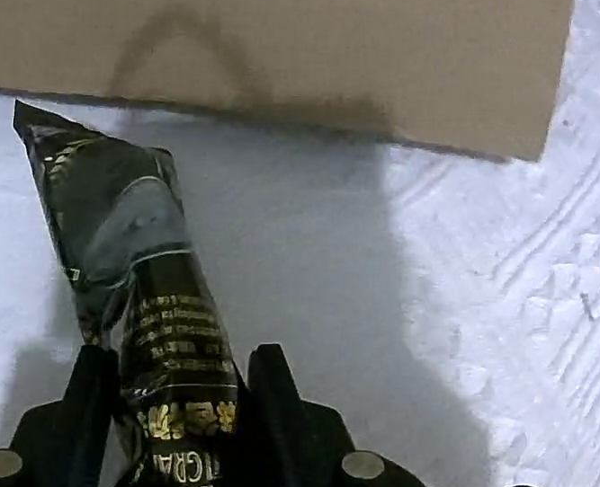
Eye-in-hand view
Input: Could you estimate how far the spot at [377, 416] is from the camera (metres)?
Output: about 0.136 m
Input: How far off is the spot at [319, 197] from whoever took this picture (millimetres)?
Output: about 177 mm
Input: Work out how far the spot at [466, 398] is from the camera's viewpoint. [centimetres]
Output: about 13.9 cm
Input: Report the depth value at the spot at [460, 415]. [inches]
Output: about 5.4 in
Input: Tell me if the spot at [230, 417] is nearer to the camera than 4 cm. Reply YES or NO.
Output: NO
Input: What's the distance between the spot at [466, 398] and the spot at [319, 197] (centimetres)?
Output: about 7.7 cm
